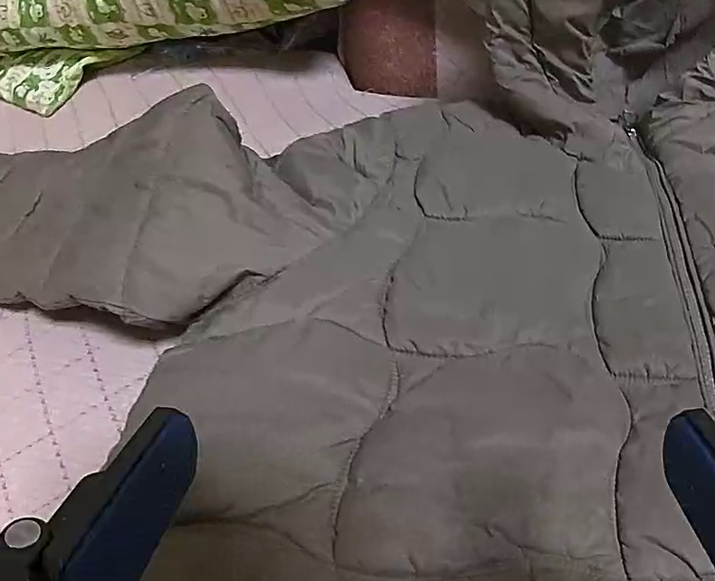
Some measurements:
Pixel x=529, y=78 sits 35.1 cm from the camera.
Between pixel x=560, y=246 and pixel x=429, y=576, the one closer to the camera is pixel x=429, y=576.
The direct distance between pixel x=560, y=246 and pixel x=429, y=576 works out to 18.4 cm.
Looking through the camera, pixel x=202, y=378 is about 22.2 cm away.
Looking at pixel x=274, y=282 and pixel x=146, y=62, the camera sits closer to pixel x=274, y=282.
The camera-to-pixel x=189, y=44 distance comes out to 54.4 cm.
